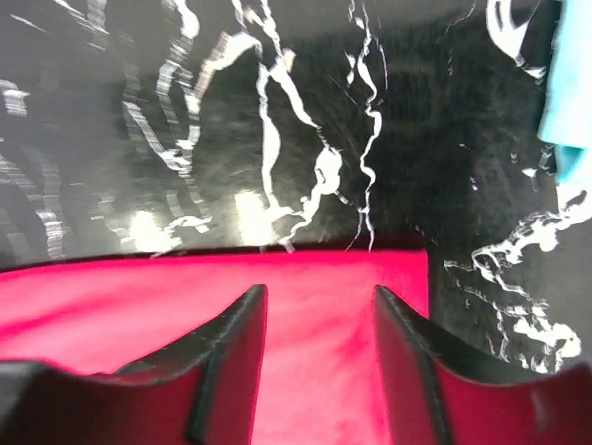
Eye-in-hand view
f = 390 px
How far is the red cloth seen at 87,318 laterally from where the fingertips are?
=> Left: 13.3 cm.
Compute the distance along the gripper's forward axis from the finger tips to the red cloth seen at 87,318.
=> 2.9 cm.
